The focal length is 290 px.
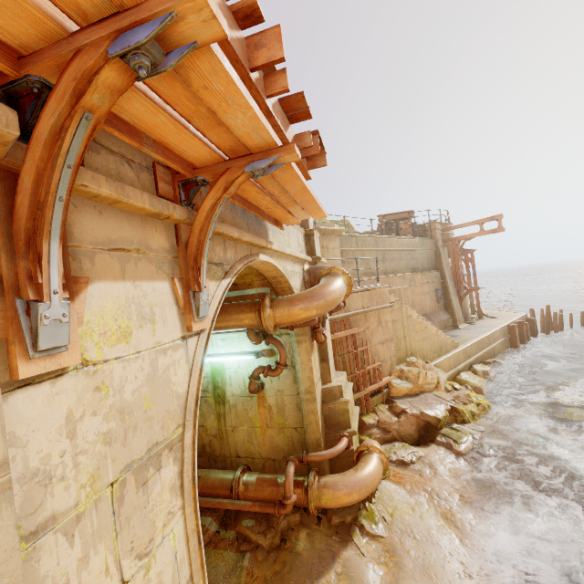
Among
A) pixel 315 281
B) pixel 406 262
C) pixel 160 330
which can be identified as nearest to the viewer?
pixel 160 330

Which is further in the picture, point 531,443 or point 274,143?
point 531,443

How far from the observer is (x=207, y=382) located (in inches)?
262

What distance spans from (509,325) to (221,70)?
21500 mm

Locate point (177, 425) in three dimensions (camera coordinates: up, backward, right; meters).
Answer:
(-0.93, -2.03, -0.80)

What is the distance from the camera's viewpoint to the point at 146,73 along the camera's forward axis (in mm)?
1106

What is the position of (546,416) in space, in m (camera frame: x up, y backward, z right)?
(-4.26, -9.98, 8.68)

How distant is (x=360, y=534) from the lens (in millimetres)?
5605

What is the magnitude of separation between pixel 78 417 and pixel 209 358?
203 inches

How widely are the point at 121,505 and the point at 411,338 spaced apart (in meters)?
11.1

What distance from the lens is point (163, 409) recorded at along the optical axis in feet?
6.31

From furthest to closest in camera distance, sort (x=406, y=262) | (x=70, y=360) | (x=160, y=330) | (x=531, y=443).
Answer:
(x=406, y=262), (x=531, y=443), (x=160, y=330), (x=70, y=360)

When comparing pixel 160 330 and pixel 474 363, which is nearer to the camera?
pixel 160 330

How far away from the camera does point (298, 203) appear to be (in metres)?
3.40

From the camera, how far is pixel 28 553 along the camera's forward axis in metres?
1.15

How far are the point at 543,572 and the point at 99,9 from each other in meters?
8.85

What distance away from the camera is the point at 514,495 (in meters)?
6.78

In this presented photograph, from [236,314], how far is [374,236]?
11683 mm

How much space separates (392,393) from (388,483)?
10.5 ft

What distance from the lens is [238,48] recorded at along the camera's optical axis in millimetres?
1888

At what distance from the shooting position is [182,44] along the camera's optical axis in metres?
1.09

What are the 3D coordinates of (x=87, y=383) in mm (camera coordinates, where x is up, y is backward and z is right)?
(-456, -1451, -1018)

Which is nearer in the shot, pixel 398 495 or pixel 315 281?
pixel 315 281
